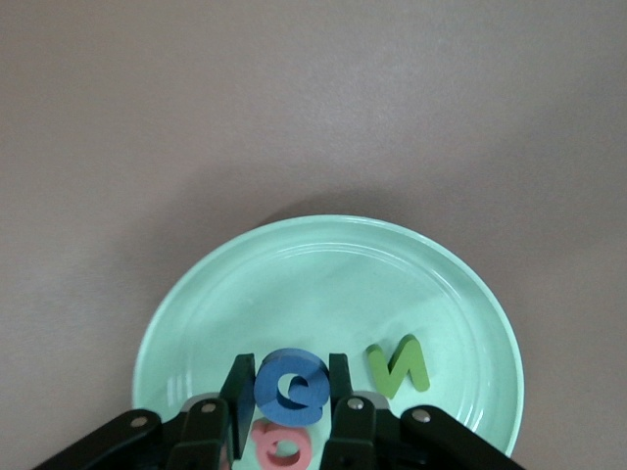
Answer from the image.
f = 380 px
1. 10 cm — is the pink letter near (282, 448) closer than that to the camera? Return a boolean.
False
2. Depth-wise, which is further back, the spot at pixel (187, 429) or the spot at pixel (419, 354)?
The spot at pixel (419, 354).
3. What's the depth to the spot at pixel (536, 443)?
22.3 cm.
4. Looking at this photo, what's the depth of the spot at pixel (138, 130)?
19.1 cm.
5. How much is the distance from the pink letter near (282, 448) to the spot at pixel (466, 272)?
14.4 cm.
